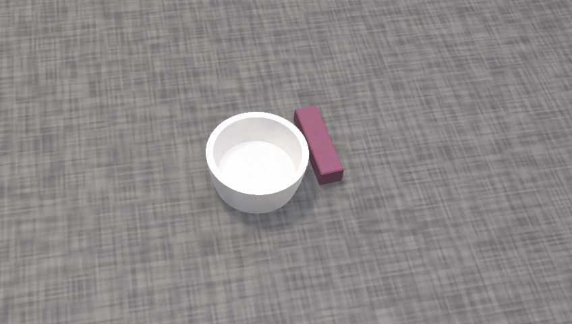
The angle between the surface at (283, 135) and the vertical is 8°.
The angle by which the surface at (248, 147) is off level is 0°.
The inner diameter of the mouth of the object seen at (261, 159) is 5.4 cm.
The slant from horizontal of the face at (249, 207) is 79°.
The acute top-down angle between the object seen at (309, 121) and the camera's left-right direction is 73°.
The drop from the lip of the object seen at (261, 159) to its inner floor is 2.1 cm.
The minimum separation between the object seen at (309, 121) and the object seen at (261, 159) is 0.8 cm.
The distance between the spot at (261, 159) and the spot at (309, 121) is 4.1 cm.
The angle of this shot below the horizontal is 54°.
